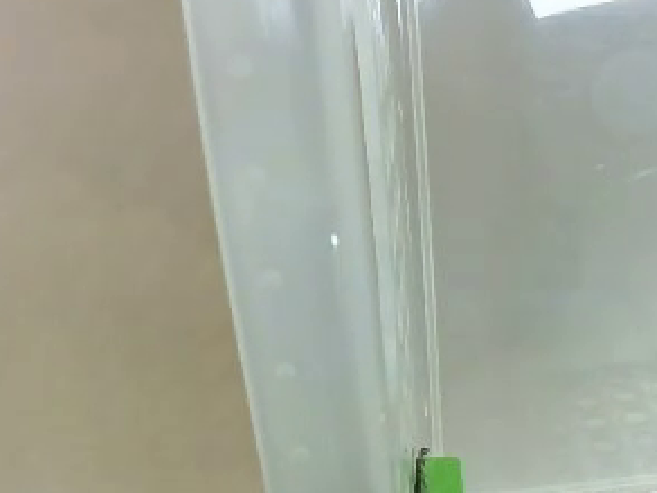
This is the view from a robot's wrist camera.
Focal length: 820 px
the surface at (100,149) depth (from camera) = 18 centimeters
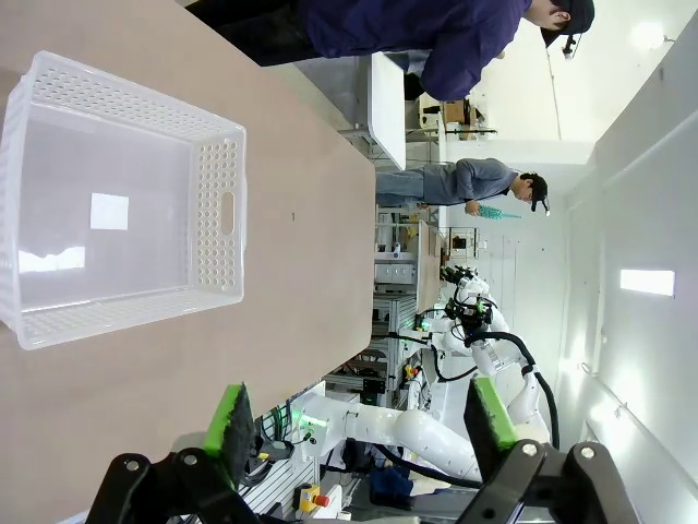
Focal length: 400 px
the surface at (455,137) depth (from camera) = 433 centimeters
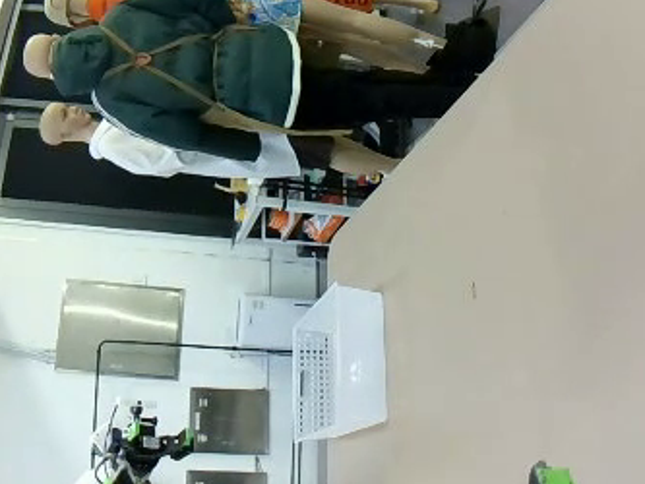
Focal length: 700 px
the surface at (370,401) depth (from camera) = 99 centimeters
